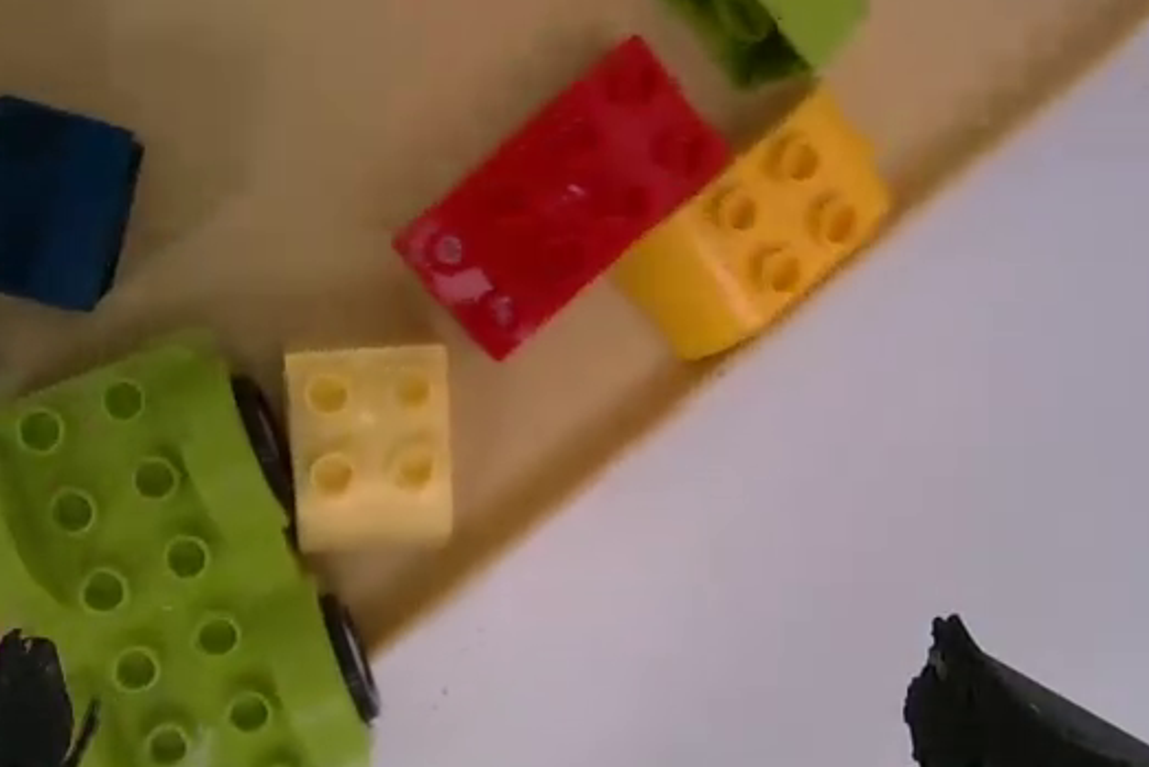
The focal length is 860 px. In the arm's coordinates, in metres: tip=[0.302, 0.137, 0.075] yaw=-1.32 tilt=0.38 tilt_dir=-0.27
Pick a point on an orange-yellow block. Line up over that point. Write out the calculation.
Orange-yellow block: at (800, 201)
Spot straight below the gripper: (403, 494)
Gap right in the image: about 0.085 m
Gap up in the image: about 0.060 m
Image right, in the arm's axes = (cos(yaw), sin(yaw)) = (cos(-1.32), sin(-1.32)) = (0.248, -0.969)
Image up, in the arm's axes = (-sin(yaw), cos(yaw)) = (0.969, 0.248)
Move = gap right * image right + gap up * image up = 0.085 * (0.248, -0.969) + 0.060 * (0.969, 0.248) = (0.079, -0.067) m
Goal = tip + move = (0.302, 0.137) + (0.079, -0.067) = (0.381, 0.070) m
Distance to move = sqrt(0.079^2 + (-0.067)^2) = 0.104 m
Lined up already (within 0.02 m)? 0.104 >= 0.02, so no
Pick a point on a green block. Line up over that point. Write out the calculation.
Green block: at (113, 524)
Spot straight below the gripper: (403, 494)
Gap right in the image: about -0.056 m
Gap up in the image: about -0.001 m
Image right, in the arm's axes = (cos(yaw), sin(yaw)) = (cos(-1.32), sin(-1.32)) = (0.248, -0.969)
Image up, in the arm's axes = (-sin(yaw), cos(yaw)) = (0.969, 0.248)
Move = gap right * image right + gap up * image up = -0.056 * (0.248, -0.969) + (-0.001) * (0.969, 0.248) = (-0.015, 0.054) m
Goal = tip + move = (0.302, 0.137) + (-0.015, 0.054) = (0.287, 0.191) m
Distance to move = sqrt((-0.015)^2 + 0.054^2) = 0.056 m
Lined up already (within 0.02 m)? 0.056 >= 0.02, so no
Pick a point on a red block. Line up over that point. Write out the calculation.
Red block: at (620, 150)
Spot straight below the gripper: (403, 494)
Gap right in the image: about 0.045 m
Gap up in the image: about 0.069 m
Image right, in the arm's axes = (cos(yaw), sin(yaw)) = (cos(-1.32), sin(-1.32)) = (0.248, -0.969)
Image up, in the arm's axes = (-sin(yaw), cos(yaw)) = (0.969, 0.248)
Move = gap right * image right + gap up * image up = 0.045 * (0.248, -0.969) + 0.069 * (0.969, 0.248) = (0.078, -0.026) m
Goal = tip + move = (0.302, 0.137) + (0.078, -0.026) = (0.380, 0.111) m
Distance to move = sqrt(0.078^2 + (-0.026)^2) = 0.082 m
Lined up already (within 0.02 m)? 0.082 >= 0.02, so no
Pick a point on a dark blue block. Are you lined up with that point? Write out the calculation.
Dark blue block: at (14, 185)
Spot straight below the gripper: (403, 494)
Gap right in the image: about -0.065 m
Gap up in the image: about 0.060 m
Image right, in the arm's axes = (cos(yaw), sin(yaw)) = (cos(-1.32), sin(-1.32)) = (0.248, -0.969)
Image up, in the arm's axes = (-sin(yaw), cos(yaw)) = (0.969, 0.248)
Move = gap right * image right + gap up * image up = -0.065 * (0.248, -0.969) + 0.060 * (0.969, 0.248) = (0.042, 0.078) m
Goal = tip + move = (0.302, 0.137) + (0.042, 0.078) = (0.344, 0.215) m
Distance to move = sqrt(0.042^2 + 0.078^2) = 0.089 m
Lined up (within 0.02 m)? 0.089 >= 0.02, so no
